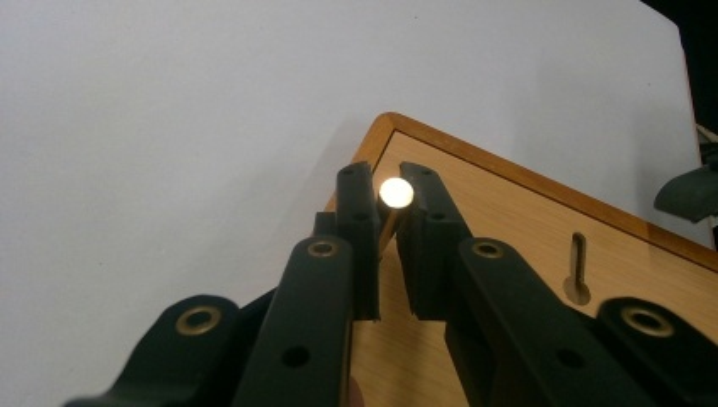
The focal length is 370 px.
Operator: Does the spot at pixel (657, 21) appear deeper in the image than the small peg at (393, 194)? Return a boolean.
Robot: True
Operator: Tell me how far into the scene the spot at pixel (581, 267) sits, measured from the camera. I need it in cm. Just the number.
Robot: 13
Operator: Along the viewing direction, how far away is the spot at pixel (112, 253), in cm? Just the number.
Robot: 11
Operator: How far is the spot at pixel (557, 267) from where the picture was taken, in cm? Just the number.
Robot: 13
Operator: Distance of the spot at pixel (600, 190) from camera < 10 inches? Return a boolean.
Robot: True
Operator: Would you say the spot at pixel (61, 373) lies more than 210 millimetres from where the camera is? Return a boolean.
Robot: False
